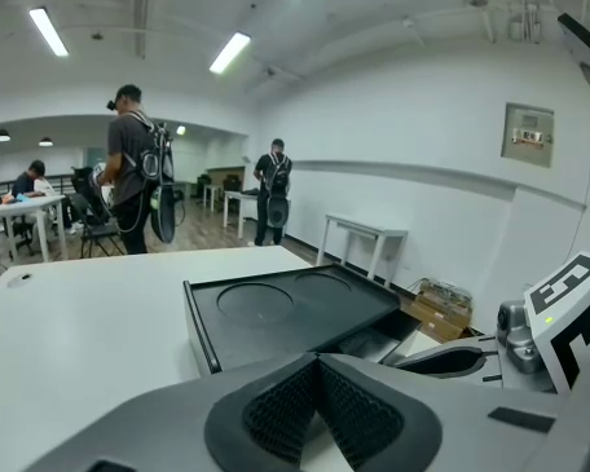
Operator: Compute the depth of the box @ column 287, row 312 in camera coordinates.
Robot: 195 millimetres
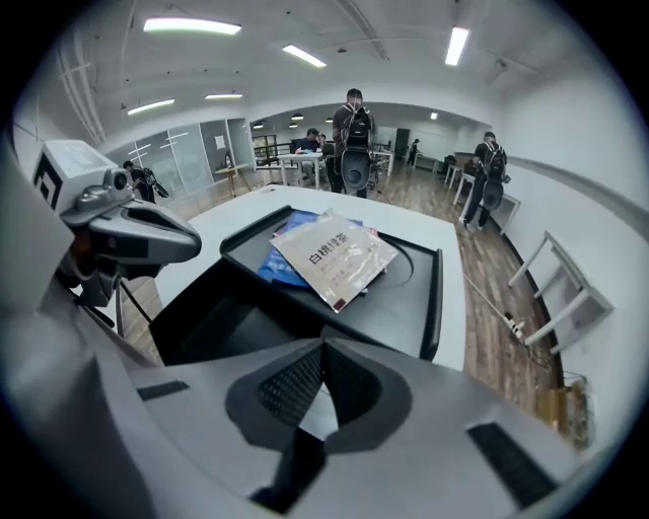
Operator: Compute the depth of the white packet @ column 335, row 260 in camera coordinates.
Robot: 135 millimetres
